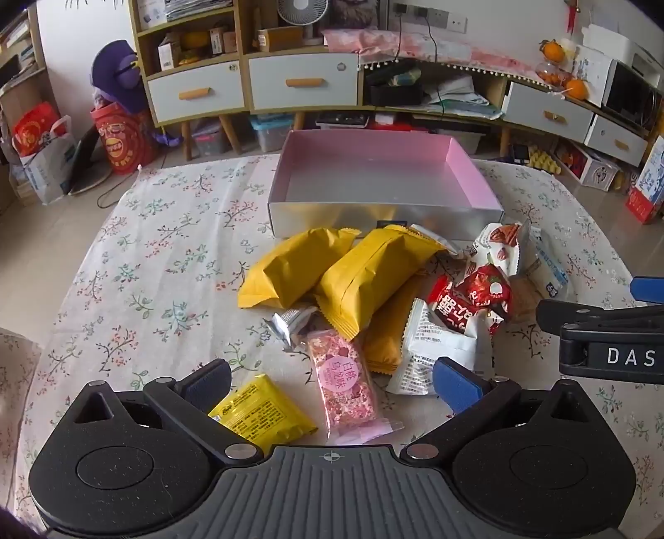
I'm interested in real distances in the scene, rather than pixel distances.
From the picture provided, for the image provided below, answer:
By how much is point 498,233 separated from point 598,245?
0.844 ft

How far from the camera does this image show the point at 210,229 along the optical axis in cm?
34.7

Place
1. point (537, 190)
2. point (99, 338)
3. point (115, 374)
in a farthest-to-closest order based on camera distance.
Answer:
point (537, 190) > point (99, 338) > point (115, 374)

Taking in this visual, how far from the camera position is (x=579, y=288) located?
0.28m

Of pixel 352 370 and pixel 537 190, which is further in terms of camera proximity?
pixel 537 190

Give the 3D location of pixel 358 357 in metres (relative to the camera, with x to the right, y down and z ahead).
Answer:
(0.018, 0.050, 0.216)

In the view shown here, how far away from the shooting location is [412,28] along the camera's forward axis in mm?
881

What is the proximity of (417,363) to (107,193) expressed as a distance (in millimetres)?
1372

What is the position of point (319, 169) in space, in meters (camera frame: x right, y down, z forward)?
(-0.019, -0.166, 0.417)

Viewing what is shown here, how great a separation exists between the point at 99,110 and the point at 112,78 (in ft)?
0.60

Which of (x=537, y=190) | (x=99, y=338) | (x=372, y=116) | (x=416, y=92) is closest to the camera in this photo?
(x=99, y=338)

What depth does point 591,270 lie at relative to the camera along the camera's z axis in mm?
303

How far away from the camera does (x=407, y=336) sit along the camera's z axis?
227 millimetres

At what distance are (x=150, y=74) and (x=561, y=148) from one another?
1905 mm

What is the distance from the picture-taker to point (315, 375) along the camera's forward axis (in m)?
0.23

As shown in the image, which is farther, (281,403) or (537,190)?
(537,190)

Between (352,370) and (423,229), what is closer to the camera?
(352,370)

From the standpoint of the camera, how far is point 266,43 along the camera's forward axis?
751 millimetres

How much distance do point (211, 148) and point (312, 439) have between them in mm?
1206

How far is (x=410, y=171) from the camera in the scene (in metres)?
0.42

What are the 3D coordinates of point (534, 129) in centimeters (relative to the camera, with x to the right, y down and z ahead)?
(80.6, -62.9, 93.1)

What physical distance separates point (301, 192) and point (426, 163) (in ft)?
0.67

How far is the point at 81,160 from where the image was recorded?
100.3 cm
